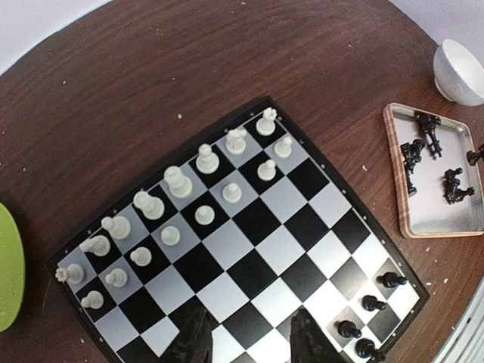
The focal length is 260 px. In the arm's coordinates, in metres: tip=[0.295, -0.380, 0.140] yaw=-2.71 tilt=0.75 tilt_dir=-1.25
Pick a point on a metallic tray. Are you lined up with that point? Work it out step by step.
Metallic tray: at (427, 217)
Going straight down, the gripper lands at: (236, 295)
Error right in the picture ≈ 0.226 m
Error up in the picture ≈ 0.071 m
Picture right, in the arm's axes = (cos(yaw), sin(yaw)) = (cos(-2.71), sin(-2.71)) = (-0.908, -0.418)
Picture up, in the arm's axes = (-sin(yaw), cos(yaw)) = (0.418, -0.908)
Move = error right × picture right + error up × picture up = 0.226 × (-0.908, -0.418) + 0.071 × (0.418, -0.908) = (-0.176, -0.159) m
New position = tip + move = (0.295, -0.380) + (-0.176, -0.159) = (0.119, -0.539) m
Length of the move = √((-0.176)² + (-0.159)²) = 0.237 m
Lined up (within 0.02 m)? 0.237 ≥ 0.02, so no
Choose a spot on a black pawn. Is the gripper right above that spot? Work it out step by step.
Black pawn: at (346, 328)
Going straight down, the gripper lands at: (236, 295)
Error right in the picture ≈ 0.096 m
Error up in the picture ≈ -0.034 m
Picture right, in the arm's axes = (cos(yaw), sin(yaw)) = (cos(-2.71), sin(-2.71)) = (-0.908, -0.418)
Picture up, in the arm's axes = (-sin(yaw), cos(yaw)) = (0.418, -0.908)
Move = error right × picture right + error up × picture up = 0.096 × (-0.908, -0.418) + (-0.034) × (0.418, -0.908) = (-0.101, -0.009) m
New position = tip + move = (0.295, -0.380) + (-0.101, -0.009) = (0.194, -0.389) m
Length of the move = √((-0.101)² + (-0.009)²) = 0.101 m
Lined up (within 0.02 m)? 0.101 ≥ 0.02, so no
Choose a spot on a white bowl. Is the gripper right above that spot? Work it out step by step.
White bowl: at (454, 69)
Going straight down, the gripper lands at: (236, 295)
Error right in the picture ≈ 0.297 m
Error up in the picture ≈ 0.265 m
Picture right, in the arm's axes = (cos(yaw), sin(yaw)) = (cos(-2.71), sin(-2.71)) = (-0.908, -0.418)
Picture up, in the arm's axes = (-sin(yaw), cos(yaw)) = (0.418, -0.908)
Move = error right × picture right + error up × picture up = 0.297 × (-0.908, -0.418) + 0.265 × (0.418, -0.908) = (-0.159, -0.365) m
New position = tip + move = (0.295, -0.380) + (-0.159, -0.365) = (0.136, -0.745) m
Length of the move = √((-0.159)² + (-0.365)²) = 0.398 m
Lined up (within 0.02 m)? 0.398 ≥ 0.02, so no
